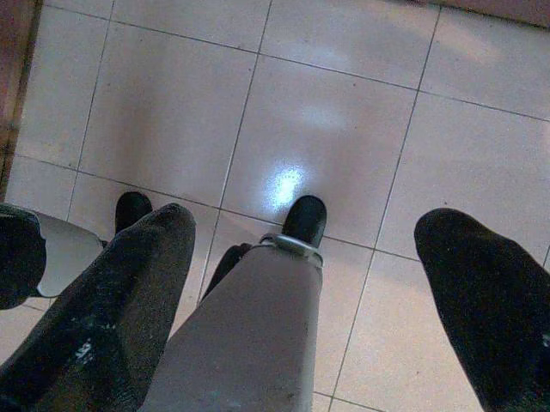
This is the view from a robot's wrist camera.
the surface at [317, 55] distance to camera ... 24.4 in
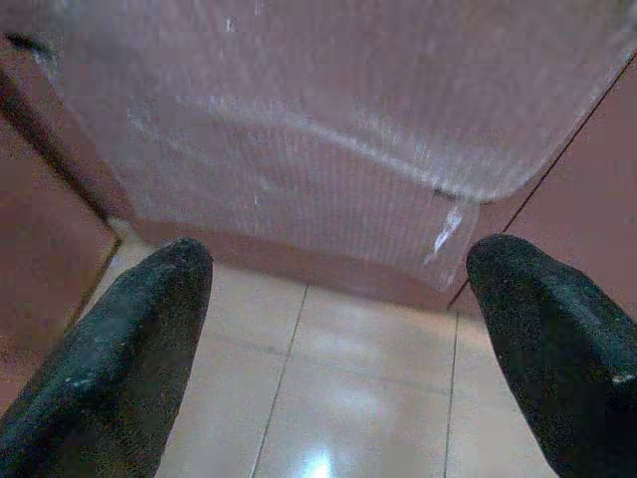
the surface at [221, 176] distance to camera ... 19.6 in
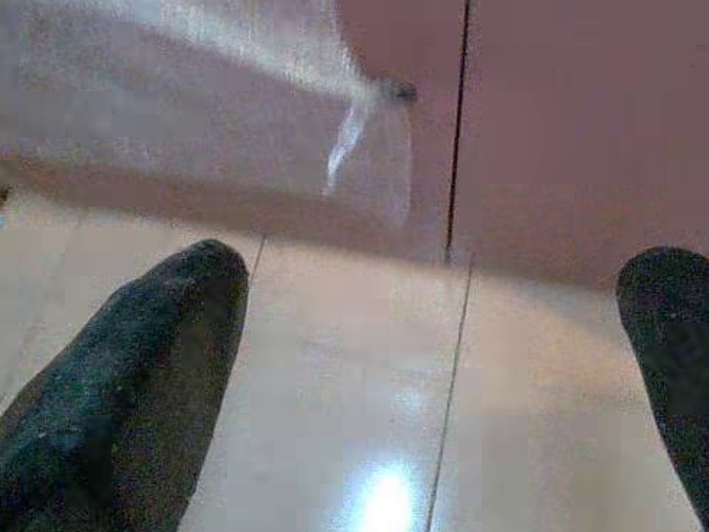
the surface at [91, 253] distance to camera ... 34.6 in
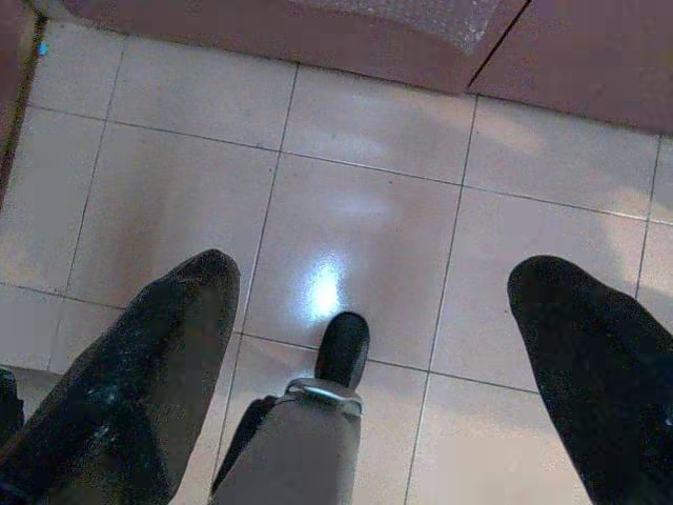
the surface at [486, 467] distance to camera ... 25.3 in
